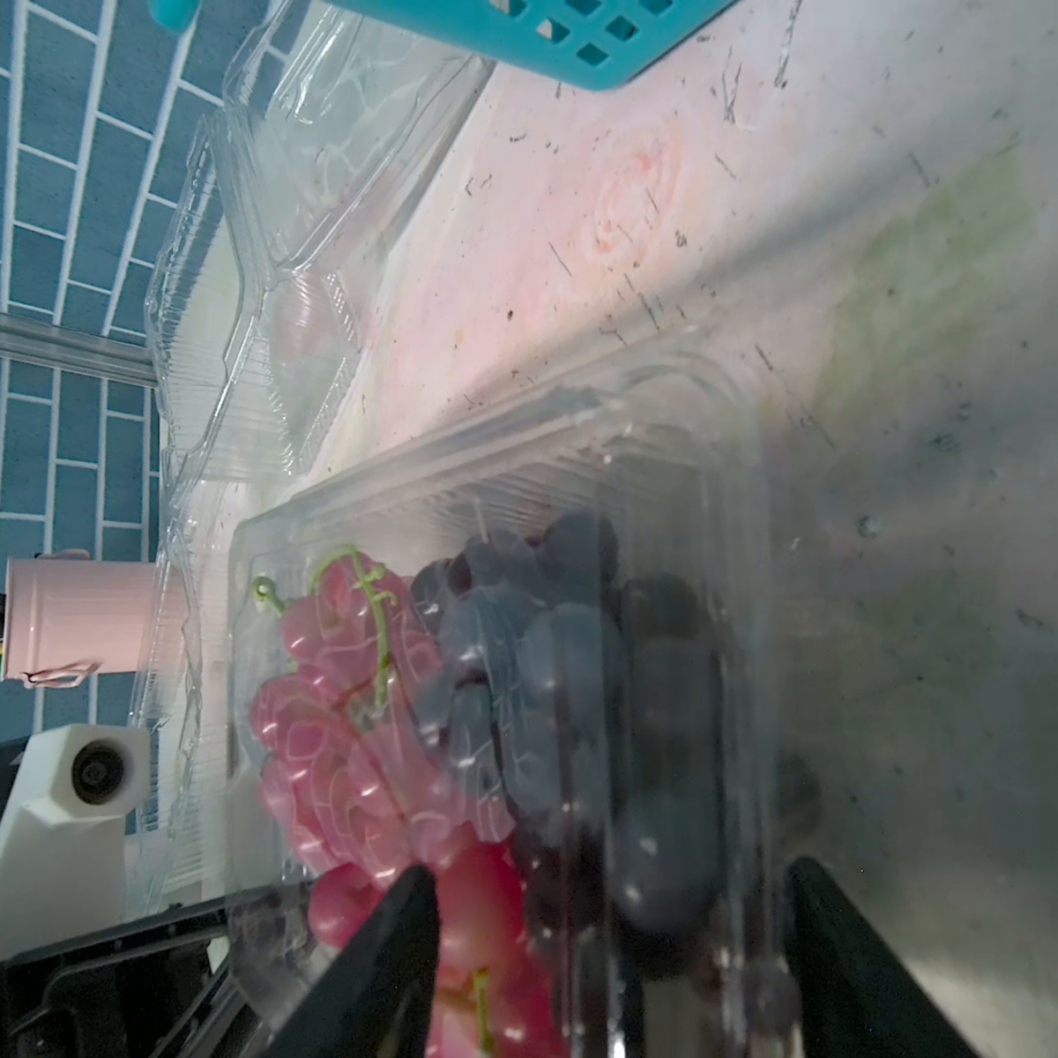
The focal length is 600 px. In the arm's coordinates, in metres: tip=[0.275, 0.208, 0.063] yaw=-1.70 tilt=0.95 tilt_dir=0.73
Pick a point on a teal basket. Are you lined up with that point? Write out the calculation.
Teal basket: at (584, 41)
Going straight down, the gripper lands at: (596, 883)
Gap right in the image ≈ -0.032 m
Gap up in the image ≈ 0.174 m
Image right, in the arm's axes = (cos(yaw), sin(yaw)) = (cos(-1.70), sin(-1.70)) = (-0.129, -0.992)
Image up, in the arm's axes = (-sin(yaw), cos(yaw)) = (0.992, -0.129)
Move = gap right × image right + gap up × image up = -0.032 × (-0.129, -0.992) + 0.174 × (0.992, -0.129) = (0.177, 0.009) m
Target = tip + move = (0.275, 0.208) + (0.177, 0.009) = (0.452, 0.217) m
Distance to move = √(0.177² + 0.009²) = 0.177 m
Lined up (within 0.02 m)? 0.177 ≥ 0.02, so no
